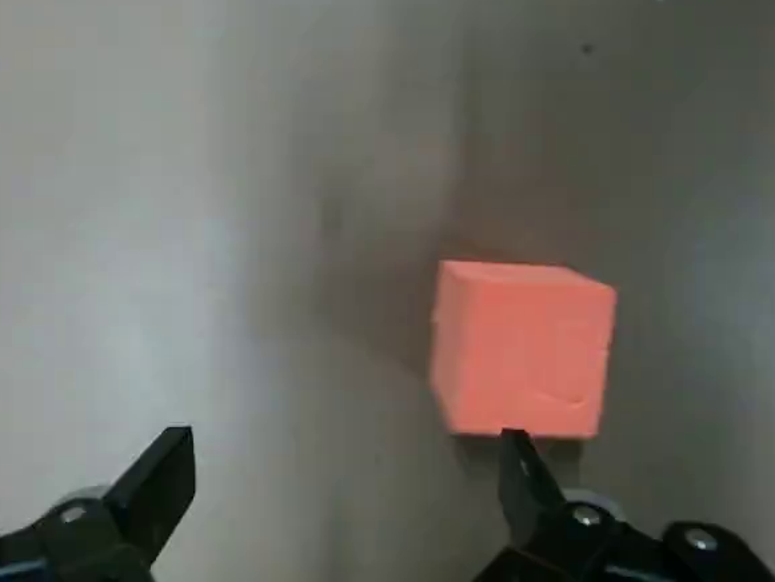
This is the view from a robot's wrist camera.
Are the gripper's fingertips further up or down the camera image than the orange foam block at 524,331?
Down
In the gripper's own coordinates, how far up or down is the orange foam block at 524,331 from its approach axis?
0.021 metres up
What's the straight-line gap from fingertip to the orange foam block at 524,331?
Approximately 0.082 metres
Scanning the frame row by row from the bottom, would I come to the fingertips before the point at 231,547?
No
